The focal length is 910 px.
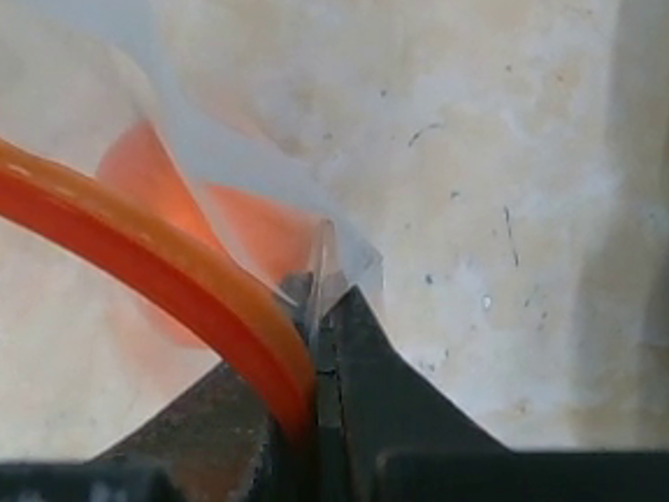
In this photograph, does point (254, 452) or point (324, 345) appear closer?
point (254, 452)

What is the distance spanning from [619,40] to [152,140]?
19.9 cm

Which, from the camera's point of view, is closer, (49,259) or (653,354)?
(49,259)

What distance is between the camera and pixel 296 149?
350 mm

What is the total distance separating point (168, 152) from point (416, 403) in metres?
0.263

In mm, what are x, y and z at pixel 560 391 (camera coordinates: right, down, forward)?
(92, 57, 377)

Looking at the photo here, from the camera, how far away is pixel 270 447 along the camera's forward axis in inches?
3.25

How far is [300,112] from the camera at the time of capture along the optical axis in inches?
13.76

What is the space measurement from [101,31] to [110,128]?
3.7 centimetres

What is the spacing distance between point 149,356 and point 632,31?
0.239m

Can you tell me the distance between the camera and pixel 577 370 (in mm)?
379

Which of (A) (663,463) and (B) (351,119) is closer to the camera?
(A) (663,463)

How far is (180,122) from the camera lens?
1.122ft

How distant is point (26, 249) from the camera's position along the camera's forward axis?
329 millimetres

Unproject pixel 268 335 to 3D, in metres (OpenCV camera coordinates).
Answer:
(-0.008, 0.010, 0.111)

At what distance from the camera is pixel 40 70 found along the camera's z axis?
33.1cm

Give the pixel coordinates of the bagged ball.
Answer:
(214,240)

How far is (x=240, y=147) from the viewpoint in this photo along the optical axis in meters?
0.345
